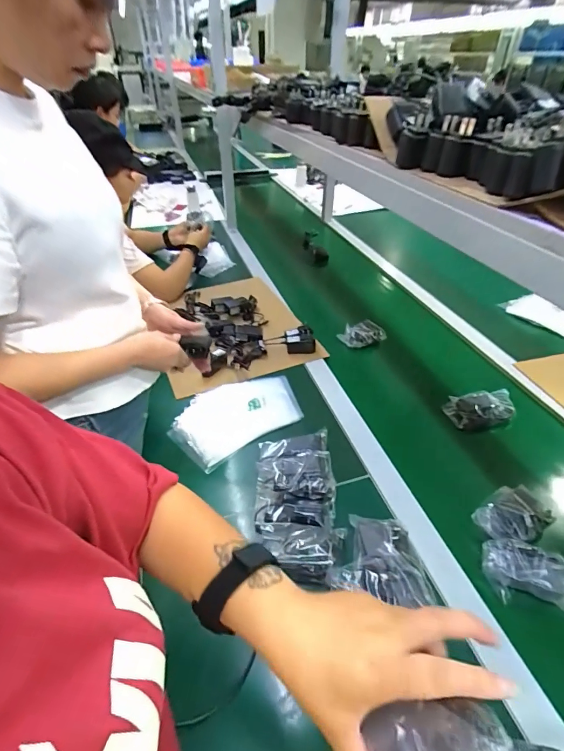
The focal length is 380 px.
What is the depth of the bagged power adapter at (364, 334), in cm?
106.9
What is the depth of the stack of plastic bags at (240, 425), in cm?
84.5
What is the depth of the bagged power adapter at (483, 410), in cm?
83.9
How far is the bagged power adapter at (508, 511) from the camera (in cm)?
63.5
